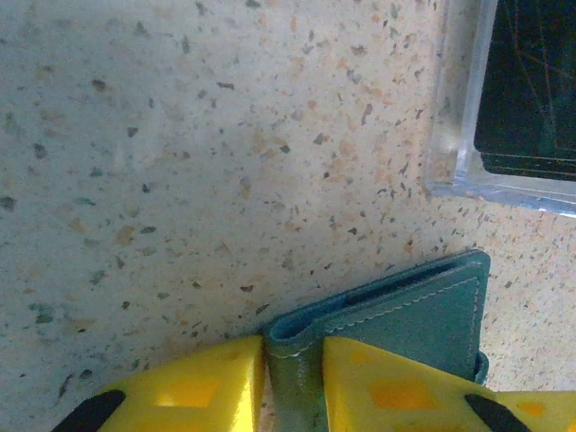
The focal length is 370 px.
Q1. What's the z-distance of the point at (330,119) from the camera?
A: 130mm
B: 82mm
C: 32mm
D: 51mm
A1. B

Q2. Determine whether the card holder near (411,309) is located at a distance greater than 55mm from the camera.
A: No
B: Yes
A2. B

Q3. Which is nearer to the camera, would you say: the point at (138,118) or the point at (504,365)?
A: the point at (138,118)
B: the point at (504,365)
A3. A

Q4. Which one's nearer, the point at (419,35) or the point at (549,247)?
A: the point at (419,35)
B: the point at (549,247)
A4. A

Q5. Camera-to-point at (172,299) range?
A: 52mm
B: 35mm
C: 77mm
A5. C

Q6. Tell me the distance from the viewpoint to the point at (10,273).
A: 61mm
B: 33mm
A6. A

